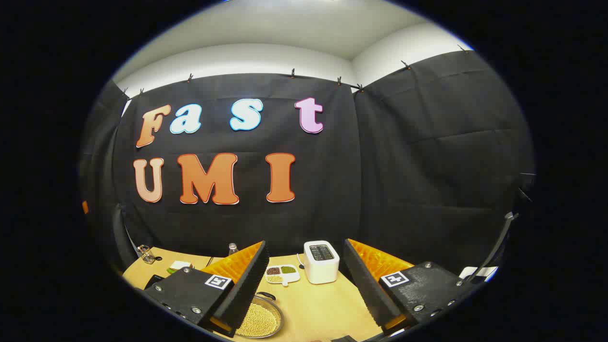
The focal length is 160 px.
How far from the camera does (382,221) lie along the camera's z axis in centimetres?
79.3

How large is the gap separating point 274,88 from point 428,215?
1202 millimetres

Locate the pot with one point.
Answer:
(259, 320)

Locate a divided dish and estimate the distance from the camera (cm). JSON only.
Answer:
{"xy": [282, 274], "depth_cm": 52.5}

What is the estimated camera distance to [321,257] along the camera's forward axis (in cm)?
48.4

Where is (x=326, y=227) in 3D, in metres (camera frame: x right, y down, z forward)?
(0.142, 0.394, 0.888)

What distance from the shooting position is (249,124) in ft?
2.544

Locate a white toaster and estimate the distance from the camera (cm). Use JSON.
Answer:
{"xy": [322, 260], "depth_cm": 45.8}

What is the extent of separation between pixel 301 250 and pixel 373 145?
885mm

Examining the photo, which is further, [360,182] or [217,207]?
[360,182]

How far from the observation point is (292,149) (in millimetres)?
858

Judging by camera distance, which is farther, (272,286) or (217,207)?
(217,207)

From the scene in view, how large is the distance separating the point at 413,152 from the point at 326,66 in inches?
57.88

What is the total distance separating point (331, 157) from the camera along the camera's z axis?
922mm

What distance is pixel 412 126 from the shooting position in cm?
65.6

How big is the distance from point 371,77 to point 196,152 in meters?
1.710

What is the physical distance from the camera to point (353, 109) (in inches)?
39.57

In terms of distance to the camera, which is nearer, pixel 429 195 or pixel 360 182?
pixel 429 195

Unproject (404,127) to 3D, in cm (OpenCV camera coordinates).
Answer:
(56.6, -28.1, 70.3)

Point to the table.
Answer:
(317,306)

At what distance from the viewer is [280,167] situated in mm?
821
